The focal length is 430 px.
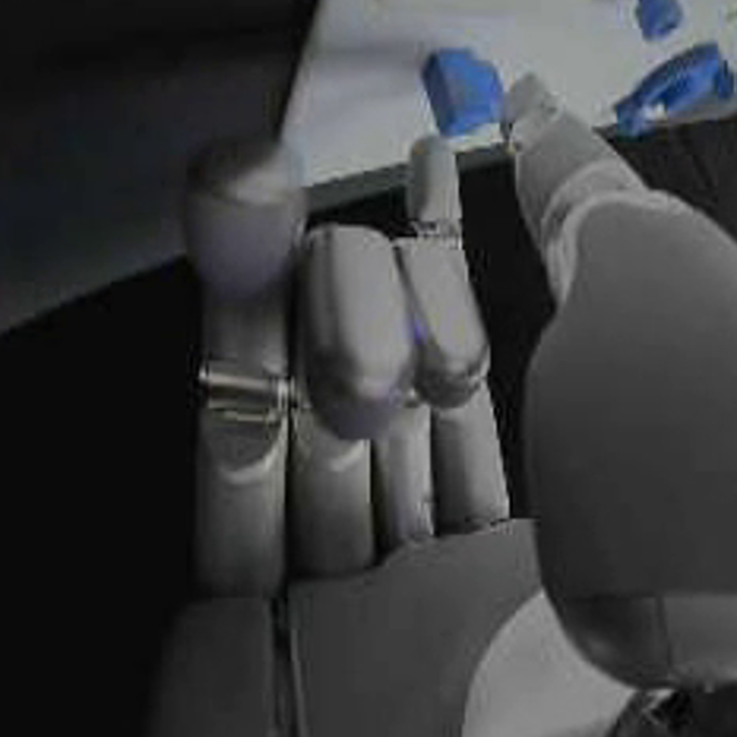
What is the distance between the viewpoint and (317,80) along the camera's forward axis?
0.12 metres

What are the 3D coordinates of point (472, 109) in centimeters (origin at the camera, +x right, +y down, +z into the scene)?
(3.1, -6.7, 12.4)

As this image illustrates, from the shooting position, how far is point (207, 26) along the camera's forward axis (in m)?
0.10

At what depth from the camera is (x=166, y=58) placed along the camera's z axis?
0.334 ft

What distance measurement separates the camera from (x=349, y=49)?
11.1cm

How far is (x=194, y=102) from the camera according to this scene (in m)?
0.12

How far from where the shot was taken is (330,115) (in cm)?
14.4

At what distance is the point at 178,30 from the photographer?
0.309 feet

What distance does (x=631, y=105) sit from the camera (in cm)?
22.4

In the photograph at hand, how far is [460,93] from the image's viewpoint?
123mm
